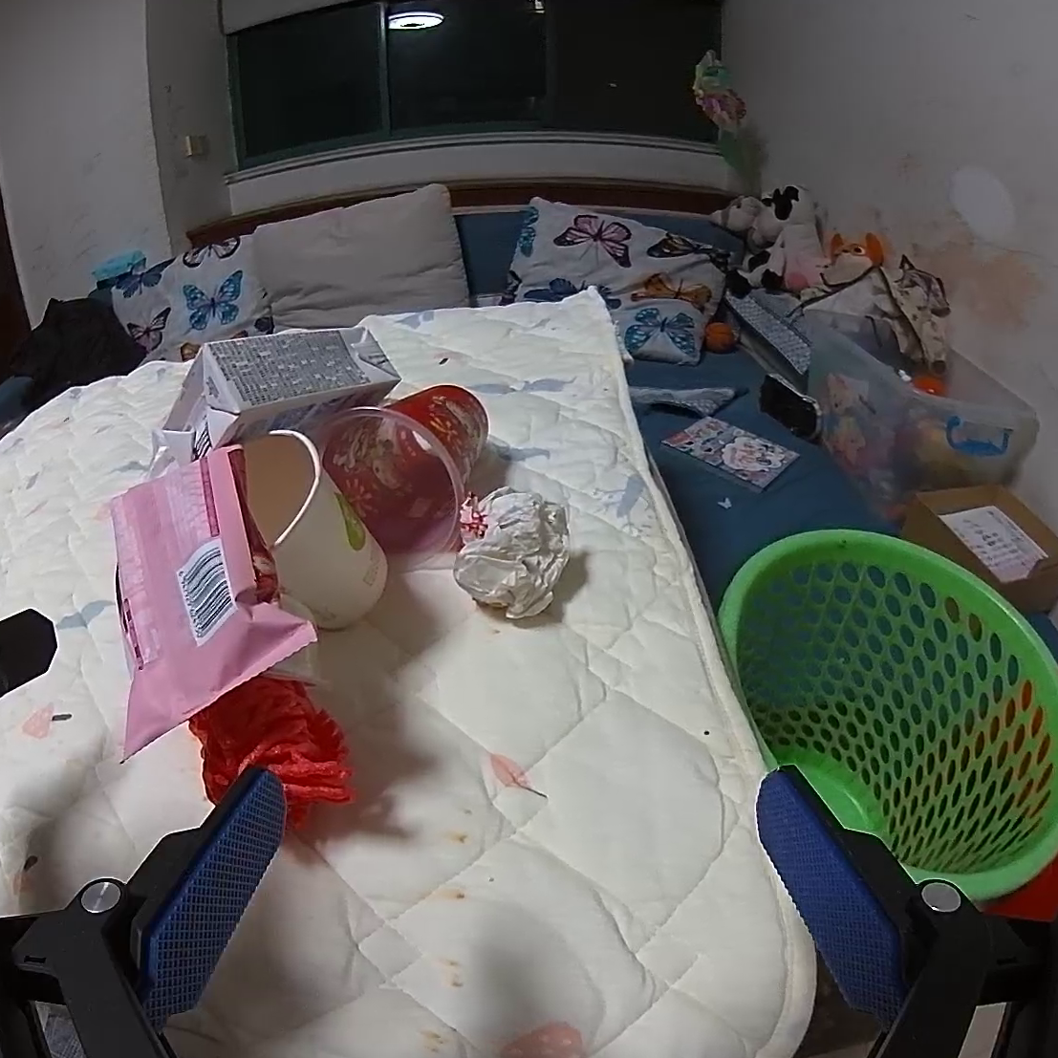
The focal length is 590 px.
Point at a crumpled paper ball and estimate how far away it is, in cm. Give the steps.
Location: (518, 553)
Edges: (494, 607), (537, 494)
Apparent size = √((537 - 494)² + (607 - 494)²) = 121 px
True size ≈ 5.7 cm
Distance from the camera = focal length · true size / apparent size = 590 · 5.7 / 121 = 27.8 cm
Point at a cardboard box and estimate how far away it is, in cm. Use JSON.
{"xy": [996, 544], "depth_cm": 70.9}
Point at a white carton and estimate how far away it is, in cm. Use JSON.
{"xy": [284, 377], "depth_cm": 23.3}
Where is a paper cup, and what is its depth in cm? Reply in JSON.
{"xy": [317, 534], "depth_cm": 21.7}
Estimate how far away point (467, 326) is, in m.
0.589
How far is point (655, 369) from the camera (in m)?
1.320
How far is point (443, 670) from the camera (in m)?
0.258
